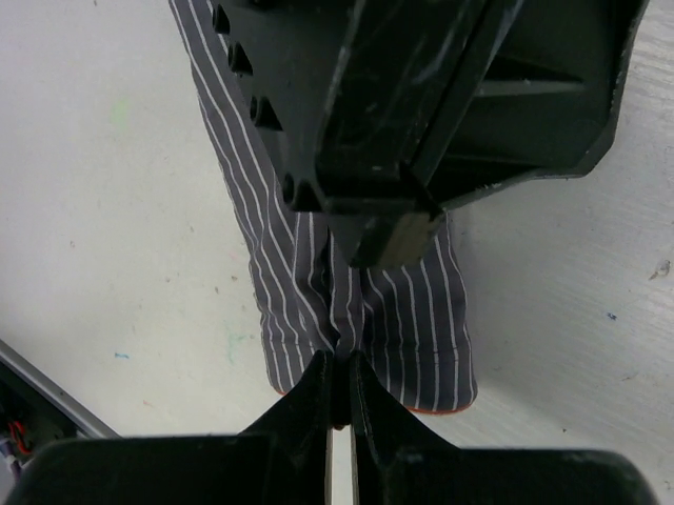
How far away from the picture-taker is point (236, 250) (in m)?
0.209

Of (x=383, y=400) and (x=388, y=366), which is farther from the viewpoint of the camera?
(x=388, y=366)

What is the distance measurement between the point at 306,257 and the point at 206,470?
10.9cm

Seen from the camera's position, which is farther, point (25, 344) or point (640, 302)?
point (25, 344)

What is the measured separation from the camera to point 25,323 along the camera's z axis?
0.358 metres

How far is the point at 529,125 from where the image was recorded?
92mm

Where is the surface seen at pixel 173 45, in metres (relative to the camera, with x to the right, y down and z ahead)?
(-0.076, -0.094, 0.180)

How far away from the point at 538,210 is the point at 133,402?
32.5 cm

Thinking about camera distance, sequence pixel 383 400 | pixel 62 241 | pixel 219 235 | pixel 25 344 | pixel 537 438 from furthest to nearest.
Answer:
pixel 25 344, pixel 62 241, pixel 219 235, pixel 537 438, pixel 383 400

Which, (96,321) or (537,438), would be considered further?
(96,321)

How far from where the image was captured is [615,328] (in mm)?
130

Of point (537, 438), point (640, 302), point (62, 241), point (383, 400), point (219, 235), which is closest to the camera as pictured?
point (383, 400)

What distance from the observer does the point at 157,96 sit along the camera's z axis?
0.195m

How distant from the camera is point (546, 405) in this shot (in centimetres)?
15.1

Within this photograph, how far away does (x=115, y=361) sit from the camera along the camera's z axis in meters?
0.310

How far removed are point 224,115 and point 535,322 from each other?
136 millimetres

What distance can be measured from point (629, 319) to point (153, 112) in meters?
0.216

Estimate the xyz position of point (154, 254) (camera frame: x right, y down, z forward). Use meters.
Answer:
(-0.112, -0.003, 0.241)

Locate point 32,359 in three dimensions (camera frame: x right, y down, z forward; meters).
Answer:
(-0.293, 0.094, 0.383)

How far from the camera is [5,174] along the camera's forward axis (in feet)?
0.920

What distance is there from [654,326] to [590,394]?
0.033 meters

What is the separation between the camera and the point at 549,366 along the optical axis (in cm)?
14.6

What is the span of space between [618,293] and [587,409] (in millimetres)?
46
